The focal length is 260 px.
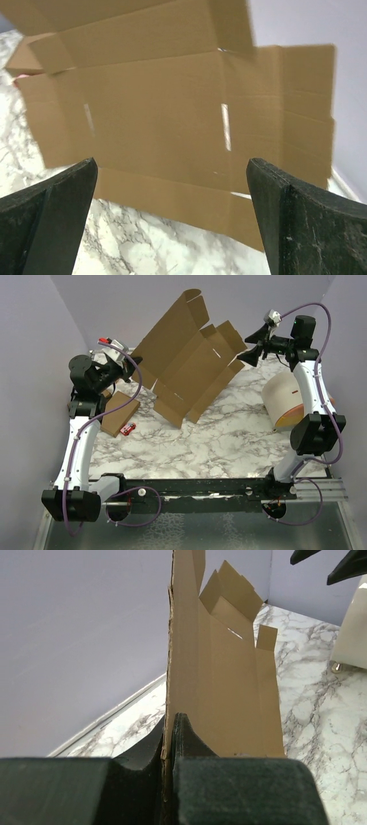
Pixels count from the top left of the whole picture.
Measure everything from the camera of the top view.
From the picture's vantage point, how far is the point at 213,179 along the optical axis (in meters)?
0.336

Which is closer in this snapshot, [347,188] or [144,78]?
[144,78]

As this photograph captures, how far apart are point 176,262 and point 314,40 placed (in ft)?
1.478

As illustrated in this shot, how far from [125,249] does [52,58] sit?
32.4 centimetres

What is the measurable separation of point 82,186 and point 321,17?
1.508 feet

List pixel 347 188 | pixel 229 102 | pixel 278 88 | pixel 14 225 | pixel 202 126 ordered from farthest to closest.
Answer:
pixel 347 188, pixel 202 126, pixel 229 102, pixel 278 88, pixel 14 225

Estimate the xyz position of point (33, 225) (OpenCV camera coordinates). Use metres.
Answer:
(-0.050, 0.030, 0.085)

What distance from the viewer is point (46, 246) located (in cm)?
9.4

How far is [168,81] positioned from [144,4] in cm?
8.5

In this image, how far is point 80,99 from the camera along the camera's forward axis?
39.3 centimetres

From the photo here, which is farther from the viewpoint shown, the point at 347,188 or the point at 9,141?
the point at 9,141

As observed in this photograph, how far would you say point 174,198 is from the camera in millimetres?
386

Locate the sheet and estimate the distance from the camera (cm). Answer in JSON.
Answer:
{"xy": [162, 117], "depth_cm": 32.9}

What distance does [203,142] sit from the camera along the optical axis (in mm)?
316

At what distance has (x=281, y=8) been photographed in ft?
1.593

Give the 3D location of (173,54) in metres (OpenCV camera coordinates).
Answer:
(-0.011, -0.091, 0.279)

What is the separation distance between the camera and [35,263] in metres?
0.087

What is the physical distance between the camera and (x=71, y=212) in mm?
114
